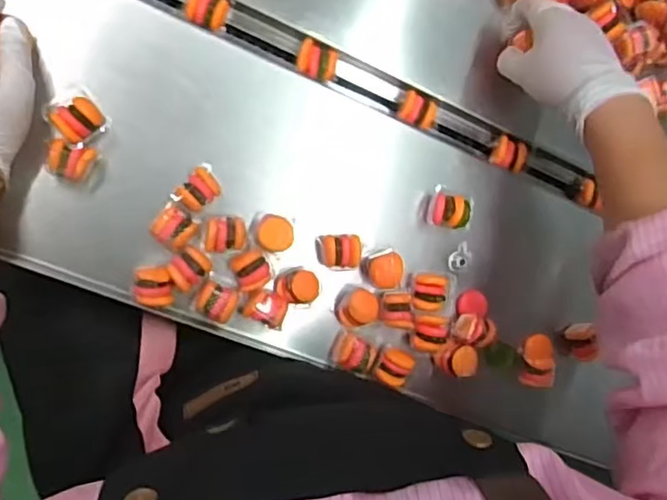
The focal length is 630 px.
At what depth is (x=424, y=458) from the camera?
474mm

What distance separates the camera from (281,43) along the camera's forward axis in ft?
1.826

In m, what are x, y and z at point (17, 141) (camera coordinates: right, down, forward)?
(-0.233, -0.080, 0.461)

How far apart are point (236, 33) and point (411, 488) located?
0.425m

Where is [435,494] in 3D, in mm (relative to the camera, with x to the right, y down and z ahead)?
(49, 117, 298)

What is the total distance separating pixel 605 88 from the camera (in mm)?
459

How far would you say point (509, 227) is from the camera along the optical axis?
640 mm

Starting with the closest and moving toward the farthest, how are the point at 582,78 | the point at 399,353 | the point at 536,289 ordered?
1. the point at 582,78
2. the point at 399,353
3. the point at 536,289

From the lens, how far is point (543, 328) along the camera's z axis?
62.3cm

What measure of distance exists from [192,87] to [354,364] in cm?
81.8

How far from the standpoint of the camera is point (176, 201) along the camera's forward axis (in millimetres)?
496

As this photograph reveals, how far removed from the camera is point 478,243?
60.4 centimetres

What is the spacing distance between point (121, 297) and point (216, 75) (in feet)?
2.462

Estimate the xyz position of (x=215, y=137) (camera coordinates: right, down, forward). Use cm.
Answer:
(-22.0, -21.0, 116.9)

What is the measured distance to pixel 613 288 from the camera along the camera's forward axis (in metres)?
0.443

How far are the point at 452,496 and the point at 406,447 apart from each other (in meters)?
0.176

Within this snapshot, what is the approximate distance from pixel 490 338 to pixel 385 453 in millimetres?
152

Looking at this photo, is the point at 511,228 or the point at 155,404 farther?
the point at 511,228

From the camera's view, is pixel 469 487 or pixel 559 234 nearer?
pixel 469 487

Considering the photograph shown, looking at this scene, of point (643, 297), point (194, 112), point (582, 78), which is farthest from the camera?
point (194, 112)

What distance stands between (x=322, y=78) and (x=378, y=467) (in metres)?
0.327

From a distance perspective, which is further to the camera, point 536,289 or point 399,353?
point 536,289

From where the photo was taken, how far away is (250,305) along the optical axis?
51.7 centimetres
